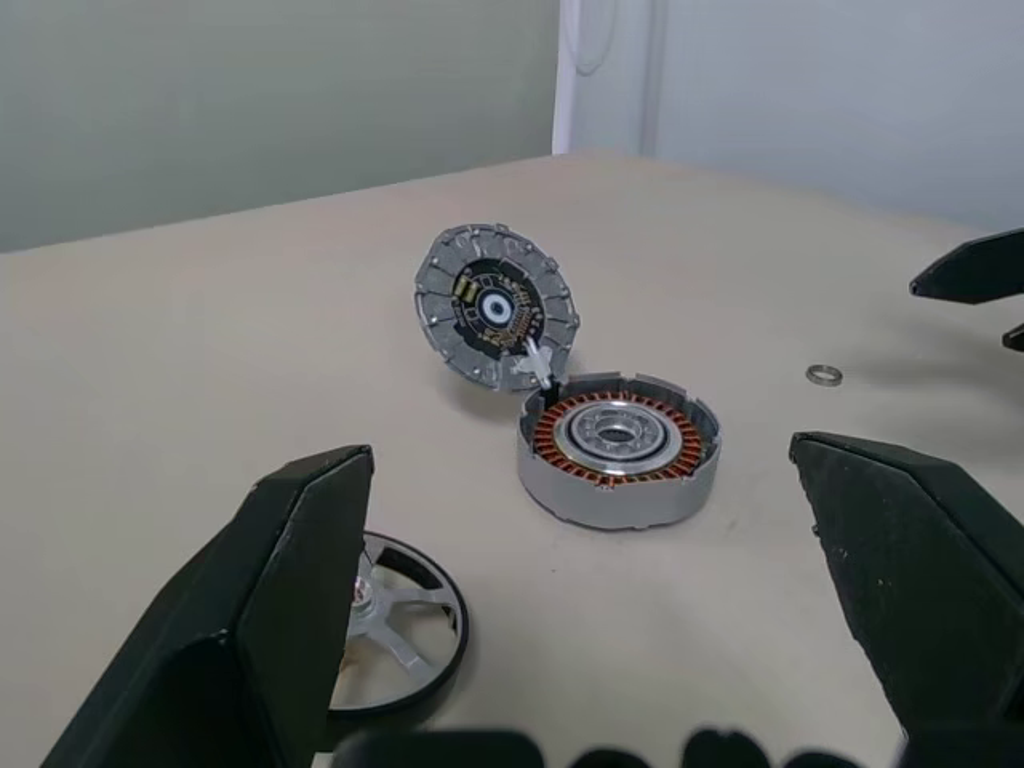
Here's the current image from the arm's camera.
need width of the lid About 8 cm
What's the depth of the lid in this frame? About 30 cm
